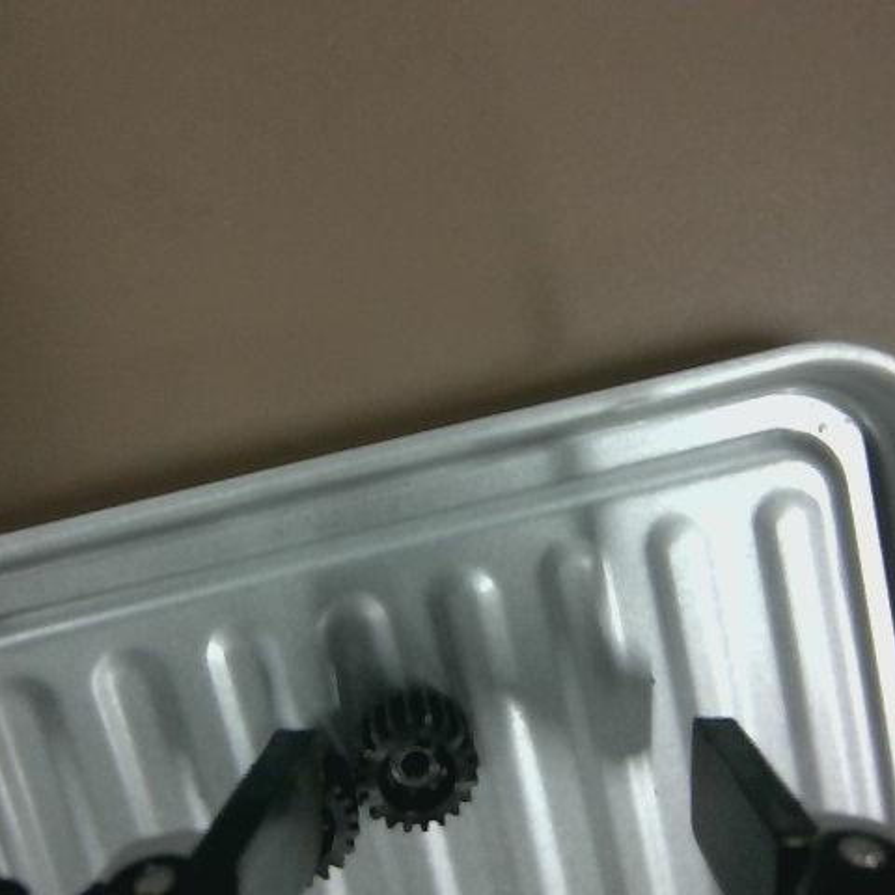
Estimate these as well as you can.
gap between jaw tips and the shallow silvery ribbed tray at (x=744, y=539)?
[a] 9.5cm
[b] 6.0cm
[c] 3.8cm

b

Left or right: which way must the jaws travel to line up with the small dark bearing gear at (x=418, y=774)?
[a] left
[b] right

a

